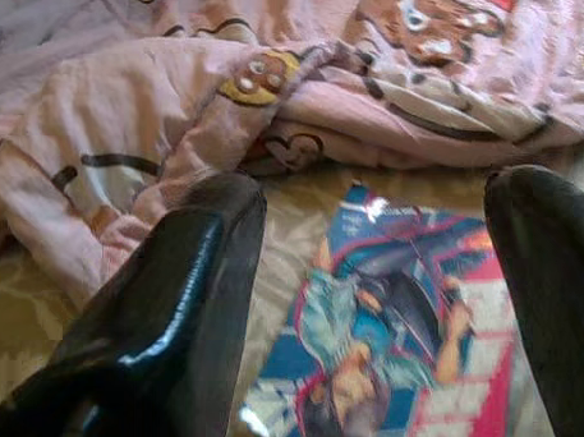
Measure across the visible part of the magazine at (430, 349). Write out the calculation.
Physical size ≈ 13.2 cm
Endpoints: (291, 307), (509, 373)
Size in the image = sqrt((509 - 291)^2 + (373 - 307)^2) = 228 px
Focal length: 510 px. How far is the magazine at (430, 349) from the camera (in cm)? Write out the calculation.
Distance = focal length * physical size / size in the image = 510 * 13.2 / 228 = 29.5 cm
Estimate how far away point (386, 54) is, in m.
0.53
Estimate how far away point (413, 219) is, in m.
0.37
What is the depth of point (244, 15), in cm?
58.3
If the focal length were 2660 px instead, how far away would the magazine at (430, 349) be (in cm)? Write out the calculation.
Distance = focal length * physical size / size in the image = 2660 * 13.2 / 228 = 154.0 cm
